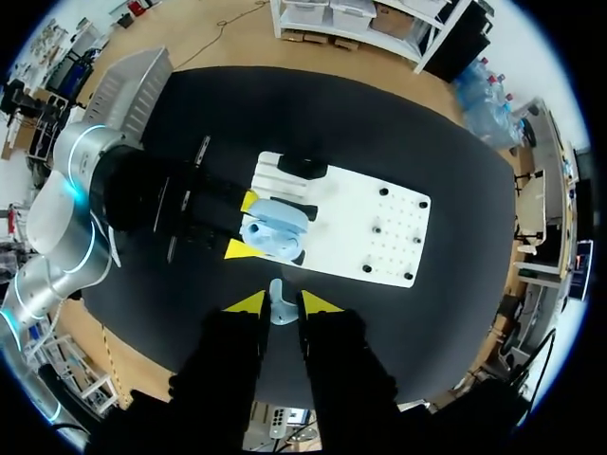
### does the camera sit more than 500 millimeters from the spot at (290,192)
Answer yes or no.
no

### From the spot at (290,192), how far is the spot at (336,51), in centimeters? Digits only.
147.5

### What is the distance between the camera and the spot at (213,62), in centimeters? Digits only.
108.5

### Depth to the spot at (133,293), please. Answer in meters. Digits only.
0.297

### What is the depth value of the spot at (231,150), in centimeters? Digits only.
30.0

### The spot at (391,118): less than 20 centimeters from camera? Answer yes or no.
no

